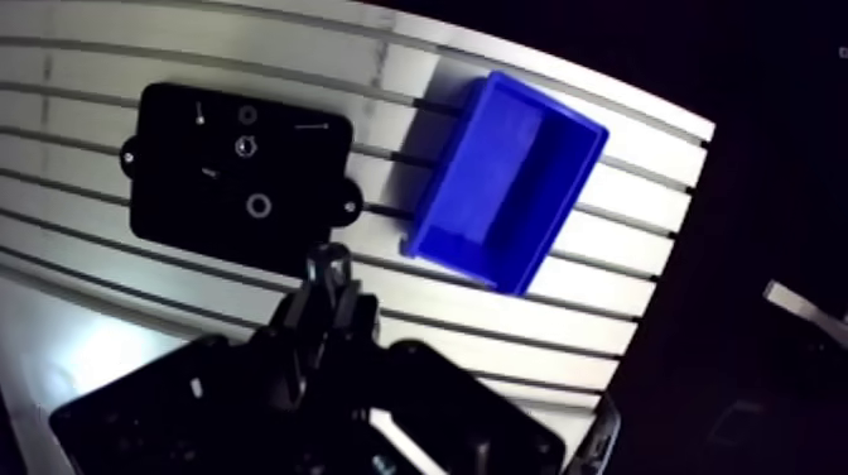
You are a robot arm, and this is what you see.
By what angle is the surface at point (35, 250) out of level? 0°
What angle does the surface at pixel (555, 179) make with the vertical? 9°
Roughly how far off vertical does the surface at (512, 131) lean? 88°
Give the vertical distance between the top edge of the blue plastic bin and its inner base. 7 cm
